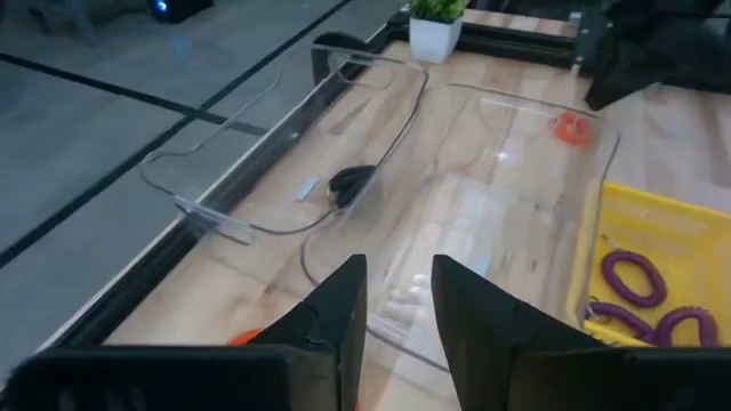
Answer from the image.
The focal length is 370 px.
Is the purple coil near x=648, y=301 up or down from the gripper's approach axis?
down
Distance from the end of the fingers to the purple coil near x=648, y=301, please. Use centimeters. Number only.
29.6
